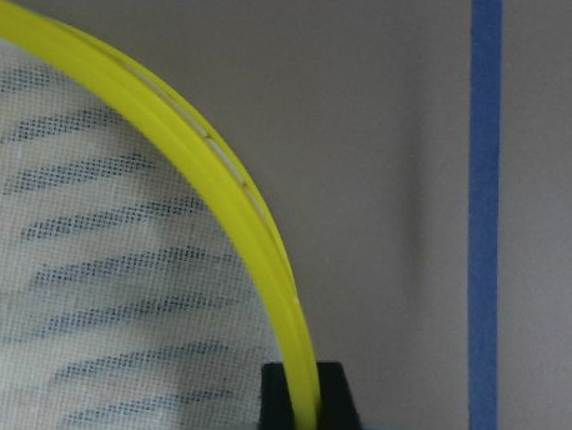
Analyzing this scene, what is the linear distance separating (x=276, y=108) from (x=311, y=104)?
0.011 m

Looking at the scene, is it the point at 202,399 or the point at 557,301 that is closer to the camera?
the point at 202,399

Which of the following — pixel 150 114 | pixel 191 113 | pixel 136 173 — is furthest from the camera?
pixel 191 113

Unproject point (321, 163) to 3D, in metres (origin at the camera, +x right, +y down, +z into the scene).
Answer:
(0.011, -0.017, 0.185)

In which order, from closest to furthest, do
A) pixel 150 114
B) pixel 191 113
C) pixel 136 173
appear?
1. pixel 150 114
2. pixel 136 173
3. pixel 191 113

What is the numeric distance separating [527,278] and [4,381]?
0.537 feet

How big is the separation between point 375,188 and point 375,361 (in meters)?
0.058

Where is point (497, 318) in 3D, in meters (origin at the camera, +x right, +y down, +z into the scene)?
(0.070, 0.034, 0.195)

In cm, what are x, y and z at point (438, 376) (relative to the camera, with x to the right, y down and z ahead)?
(5.1, 5.3, 19.7)

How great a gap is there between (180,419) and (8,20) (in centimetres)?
11.3

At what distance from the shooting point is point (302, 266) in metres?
0.190

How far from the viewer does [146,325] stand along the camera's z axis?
0.536ft

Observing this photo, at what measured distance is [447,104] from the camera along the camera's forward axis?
0.185 meters

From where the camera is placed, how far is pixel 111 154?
0.153 m

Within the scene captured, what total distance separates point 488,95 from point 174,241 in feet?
0.359

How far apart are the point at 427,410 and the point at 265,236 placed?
4.16 inches

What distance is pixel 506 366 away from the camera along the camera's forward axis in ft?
0.649

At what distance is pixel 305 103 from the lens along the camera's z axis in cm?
18.3

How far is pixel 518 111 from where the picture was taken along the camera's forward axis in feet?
0.612

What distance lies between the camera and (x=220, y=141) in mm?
178

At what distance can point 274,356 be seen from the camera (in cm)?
16.0

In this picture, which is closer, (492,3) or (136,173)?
(136,173)
